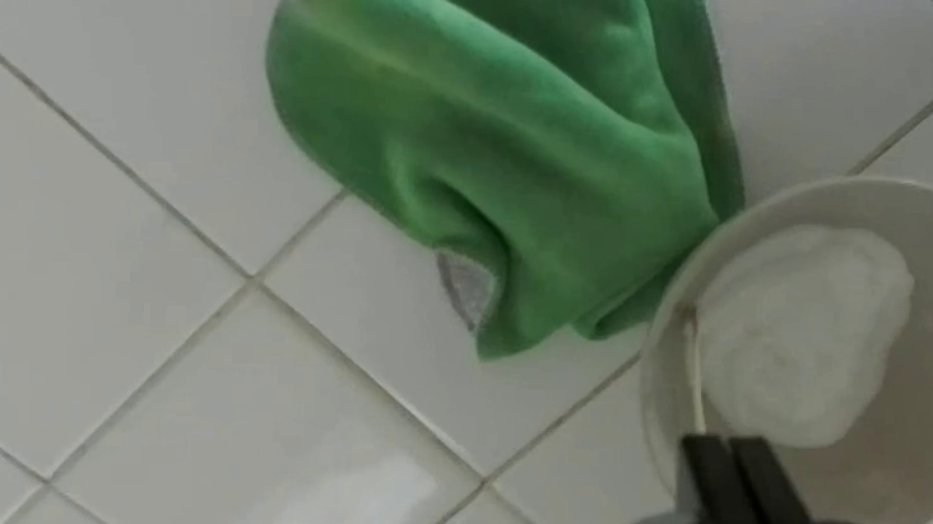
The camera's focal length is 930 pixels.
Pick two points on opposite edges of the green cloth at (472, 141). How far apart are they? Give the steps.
True size: about 12.7 cm
Opposite edges: (329, 171), (722, 89)
Size in the image = sqrt((722 - 329)^2 + (171 - 89)^2) = 401 px
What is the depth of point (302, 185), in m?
0.303
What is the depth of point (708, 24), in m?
0.287
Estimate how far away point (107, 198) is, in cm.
29.9
